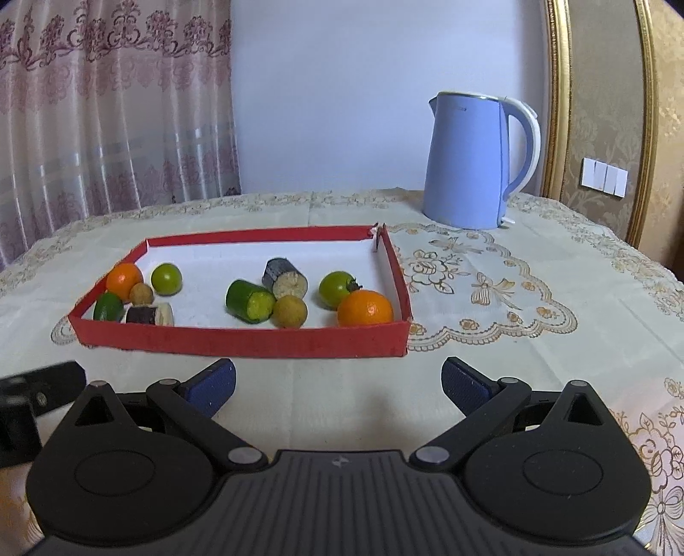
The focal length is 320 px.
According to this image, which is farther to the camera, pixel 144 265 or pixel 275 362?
pixel 144 265

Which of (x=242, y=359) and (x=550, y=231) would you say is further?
(x=550, y=231)

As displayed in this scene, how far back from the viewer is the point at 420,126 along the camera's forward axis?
0.994 metres

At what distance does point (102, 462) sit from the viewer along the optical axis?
4.3 centimetres

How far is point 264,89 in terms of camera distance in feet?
3.624

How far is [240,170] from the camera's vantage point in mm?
1332

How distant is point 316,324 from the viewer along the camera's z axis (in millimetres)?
281

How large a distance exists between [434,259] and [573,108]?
79.2 cm

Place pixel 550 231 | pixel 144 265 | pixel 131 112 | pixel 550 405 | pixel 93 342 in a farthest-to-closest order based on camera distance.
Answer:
pixel 131 112, pixel 550 231, pixel 144 265, pixel 93 342, pixel 550 405

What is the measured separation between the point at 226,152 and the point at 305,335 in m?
1.315

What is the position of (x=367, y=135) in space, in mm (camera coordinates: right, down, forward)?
(98, -549, 1079)

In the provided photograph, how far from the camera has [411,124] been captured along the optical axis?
100.4cm

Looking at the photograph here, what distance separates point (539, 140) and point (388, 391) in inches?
17.90

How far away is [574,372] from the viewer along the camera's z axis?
8.39 inches

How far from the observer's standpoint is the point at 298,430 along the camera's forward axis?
0.186 m

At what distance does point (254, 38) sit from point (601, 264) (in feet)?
4.561

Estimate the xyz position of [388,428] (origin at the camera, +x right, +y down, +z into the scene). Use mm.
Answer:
(30, 90, 187)

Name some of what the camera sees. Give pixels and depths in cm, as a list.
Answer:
- green tomato (167, 279): 30.2 cm
- red tray (240, 342): 22.9 cm
- small brown fruit (141, 294): 28.5 cm
- blue kettle (470, 158): 45.9 cm
- tablecloth (535, 342): 25.1 cm
- curtain (107, 107): 71.6 cm
